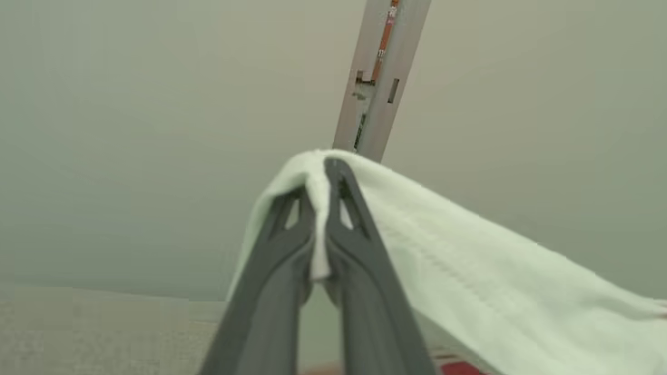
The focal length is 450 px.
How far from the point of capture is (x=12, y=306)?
0.989 ft

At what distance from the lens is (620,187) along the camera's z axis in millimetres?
715

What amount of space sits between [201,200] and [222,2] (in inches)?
10.47

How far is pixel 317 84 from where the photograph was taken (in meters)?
0.559

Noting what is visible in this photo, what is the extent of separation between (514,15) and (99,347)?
1.859 ft

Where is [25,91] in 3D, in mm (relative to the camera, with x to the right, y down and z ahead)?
(-370, -115, 496)

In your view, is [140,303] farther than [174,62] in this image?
No

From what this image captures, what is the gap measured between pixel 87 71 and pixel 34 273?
31.8 cm

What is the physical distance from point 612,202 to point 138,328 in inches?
28.14

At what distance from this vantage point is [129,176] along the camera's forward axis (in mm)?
572

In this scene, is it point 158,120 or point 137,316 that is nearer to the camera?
point 137,316

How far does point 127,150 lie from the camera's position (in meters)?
0.555

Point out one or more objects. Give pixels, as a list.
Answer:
- white sleeve (495, 291)

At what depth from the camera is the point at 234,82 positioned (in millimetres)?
537

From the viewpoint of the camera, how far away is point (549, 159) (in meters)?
0.666

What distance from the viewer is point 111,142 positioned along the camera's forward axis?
21.47 inches

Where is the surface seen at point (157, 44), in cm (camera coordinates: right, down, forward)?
(-20.9, -17.0, 49.9)

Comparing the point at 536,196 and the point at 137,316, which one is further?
the point at 536,196
